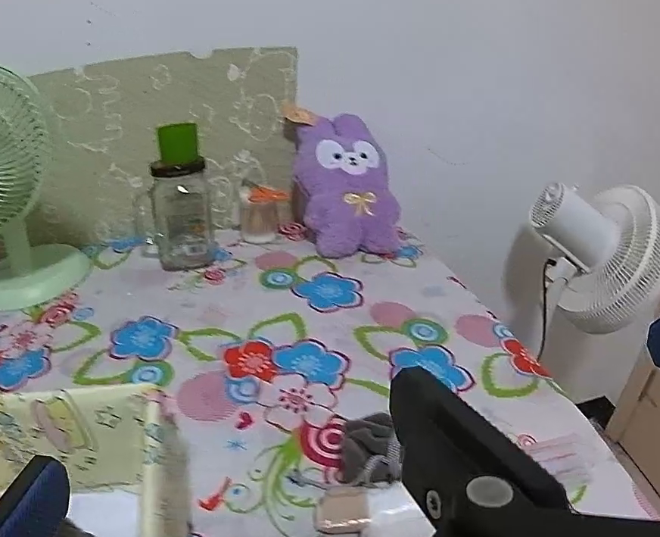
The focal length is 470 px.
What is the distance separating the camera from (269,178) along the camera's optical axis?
72.4 centimetres

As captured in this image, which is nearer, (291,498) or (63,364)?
(291,498)

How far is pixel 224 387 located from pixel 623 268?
67.2 centimetres

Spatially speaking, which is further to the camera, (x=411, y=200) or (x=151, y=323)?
(x=411, y=200)

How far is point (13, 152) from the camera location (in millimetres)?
402

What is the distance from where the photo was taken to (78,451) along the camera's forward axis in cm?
24.1

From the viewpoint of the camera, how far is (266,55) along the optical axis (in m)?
0.642

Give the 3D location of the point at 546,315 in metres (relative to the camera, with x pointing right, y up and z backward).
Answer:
(0.406, -0.075, -0.803)

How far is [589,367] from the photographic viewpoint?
3.951ft

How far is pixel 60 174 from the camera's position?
2.027 feet

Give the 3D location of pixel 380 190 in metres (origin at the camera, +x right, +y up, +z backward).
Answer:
(0.072, 0.110, -0.651)

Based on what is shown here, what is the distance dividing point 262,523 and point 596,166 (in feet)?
3.218

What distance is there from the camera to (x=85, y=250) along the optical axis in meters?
0.655

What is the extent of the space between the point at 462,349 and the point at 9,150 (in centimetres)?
51.8

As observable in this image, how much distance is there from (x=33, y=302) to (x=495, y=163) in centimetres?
79.4

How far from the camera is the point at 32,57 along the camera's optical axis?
1.742 ft

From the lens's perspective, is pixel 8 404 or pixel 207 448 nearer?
pixel 8 404

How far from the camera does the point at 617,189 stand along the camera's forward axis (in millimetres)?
769

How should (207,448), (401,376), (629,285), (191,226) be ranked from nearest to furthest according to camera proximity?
(401,376), (207,448), (191,226), (629,285)

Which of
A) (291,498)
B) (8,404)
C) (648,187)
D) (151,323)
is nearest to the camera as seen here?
(8,404)

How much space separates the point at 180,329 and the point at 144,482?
0.297 metres

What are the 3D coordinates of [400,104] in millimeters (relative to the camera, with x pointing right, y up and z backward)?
(122, 271, -731)

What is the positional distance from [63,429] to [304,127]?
55.3 cm
